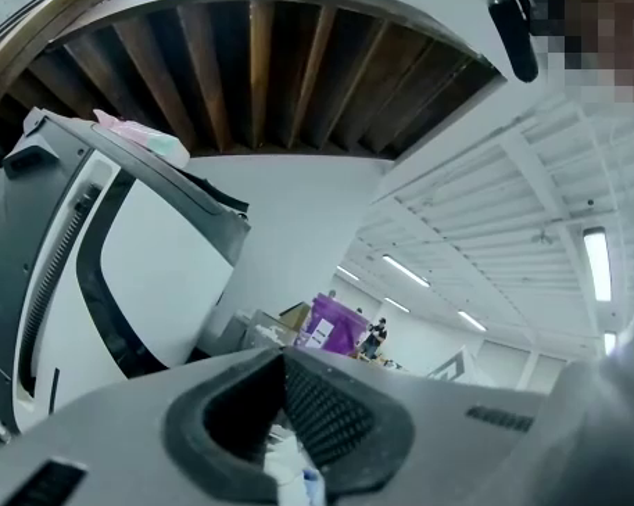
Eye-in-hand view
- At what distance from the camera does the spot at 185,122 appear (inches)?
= 44.6
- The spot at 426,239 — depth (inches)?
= 125.3
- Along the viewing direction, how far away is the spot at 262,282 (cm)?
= 159.9
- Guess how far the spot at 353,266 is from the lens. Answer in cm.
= 525.7
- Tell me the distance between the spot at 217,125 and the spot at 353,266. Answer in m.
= 4.525
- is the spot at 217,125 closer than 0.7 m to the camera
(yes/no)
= No.
